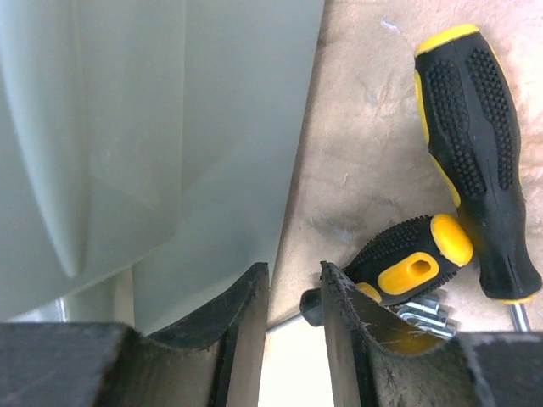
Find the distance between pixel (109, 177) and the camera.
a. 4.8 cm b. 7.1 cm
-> b
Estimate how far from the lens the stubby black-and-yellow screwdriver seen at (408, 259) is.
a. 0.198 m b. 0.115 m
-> b
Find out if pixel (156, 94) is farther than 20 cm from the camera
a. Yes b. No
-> b
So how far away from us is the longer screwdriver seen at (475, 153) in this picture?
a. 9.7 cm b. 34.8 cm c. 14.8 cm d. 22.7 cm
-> a
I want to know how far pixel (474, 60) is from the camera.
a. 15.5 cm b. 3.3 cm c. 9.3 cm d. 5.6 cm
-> c
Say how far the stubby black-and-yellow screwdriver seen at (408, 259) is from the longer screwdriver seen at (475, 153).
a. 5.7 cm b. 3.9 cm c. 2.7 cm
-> b
